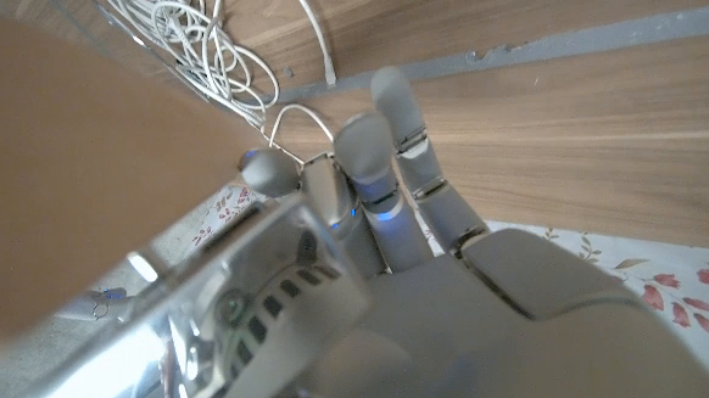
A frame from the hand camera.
Can you tell me which is farther away, the surface at 578,17 or the surface at 190,3?
Answer: surface at 190,3
I want to know how far the surface at 442,164 is from the surface at 525,85. I need it in meters. Roughly is fine. Digits only.
Answer: 0.14
Between the surface at 174,54 and the surface at 608,45, what's the distance? I need it in meters. Roughly is fine. Digits only.
Answer: 0.52
Check whether the distance from the camera to the surface at 407,15 is below 0.4 m. True or false?
Answer: True
What distance is the surface at 608,45 from the camera at? I need it in meters. Roughly is fine. Digits only.
Answer: 0.23
Tell me the distance from the camera to the surface at 442,164. I need it in meters. Roughly is fine. Digits only.
Answer: 0.40
How far is the surface at 190,3 from the surface at 407,15? I need it in meters. Roughly is fine. Digits only.
Answer: 0.27
From the camera, how far is the surface at 525,85? I need it in meters. Roughly is fine. Digits only.
Answer: 0.27
